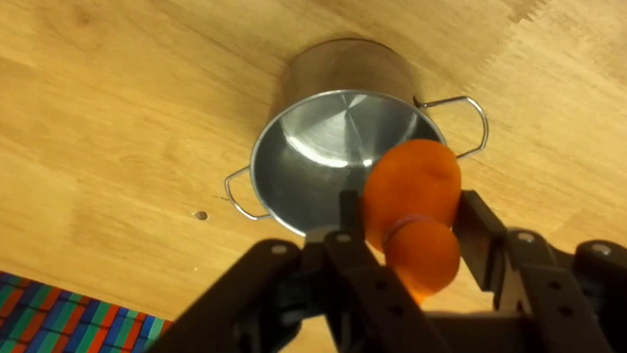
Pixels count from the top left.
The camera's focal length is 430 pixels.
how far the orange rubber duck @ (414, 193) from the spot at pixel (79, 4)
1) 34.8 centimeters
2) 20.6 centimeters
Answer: 2
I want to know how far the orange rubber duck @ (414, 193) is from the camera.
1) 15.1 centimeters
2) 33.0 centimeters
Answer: 1
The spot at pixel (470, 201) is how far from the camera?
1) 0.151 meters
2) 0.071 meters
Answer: 1
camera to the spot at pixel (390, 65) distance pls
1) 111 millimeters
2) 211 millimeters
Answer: 2
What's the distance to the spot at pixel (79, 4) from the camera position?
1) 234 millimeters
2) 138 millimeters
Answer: 1
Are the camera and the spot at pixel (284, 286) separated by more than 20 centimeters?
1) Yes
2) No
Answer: 2
